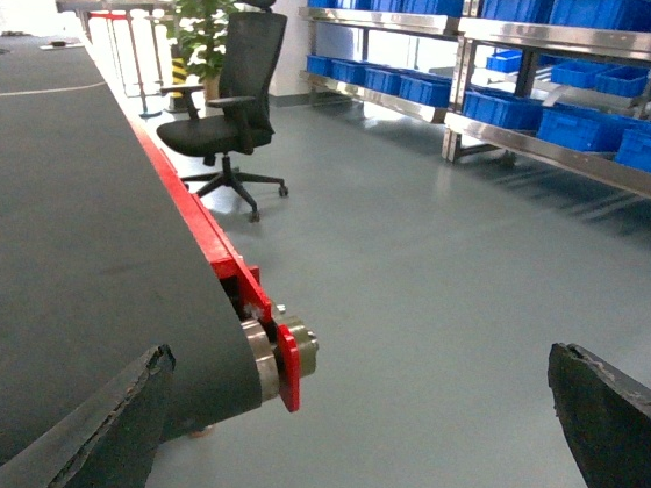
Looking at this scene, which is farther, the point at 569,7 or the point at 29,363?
the point at 569,7

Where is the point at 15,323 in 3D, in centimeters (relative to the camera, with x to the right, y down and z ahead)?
(-30.2, 7.8, 44.6)

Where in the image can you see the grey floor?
(424, 273)

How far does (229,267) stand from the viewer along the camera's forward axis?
56.0cm

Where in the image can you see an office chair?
(228, 100)

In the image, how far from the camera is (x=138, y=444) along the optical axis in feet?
0.272

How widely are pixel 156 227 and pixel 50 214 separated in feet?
0.552

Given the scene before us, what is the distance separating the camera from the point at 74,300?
1.591 feet

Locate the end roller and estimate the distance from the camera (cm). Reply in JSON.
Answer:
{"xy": [274, 360], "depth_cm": 45.0}

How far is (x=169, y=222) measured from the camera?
65.3cm

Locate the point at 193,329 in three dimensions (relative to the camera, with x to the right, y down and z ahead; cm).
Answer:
(-12.8, 8.3, 45.0)

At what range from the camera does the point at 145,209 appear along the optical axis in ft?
2.272

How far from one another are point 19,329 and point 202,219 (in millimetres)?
279

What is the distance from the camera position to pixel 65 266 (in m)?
0.542

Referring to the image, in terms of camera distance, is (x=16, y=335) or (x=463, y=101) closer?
(x=16, y=335)

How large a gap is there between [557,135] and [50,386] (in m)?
2.677

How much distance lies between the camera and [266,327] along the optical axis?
50.3 centimetres

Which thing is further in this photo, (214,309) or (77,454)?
(214,309)

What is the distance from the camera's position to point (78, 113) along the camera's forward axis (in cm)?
116.6

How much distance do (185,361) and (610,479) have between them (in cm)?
38.6
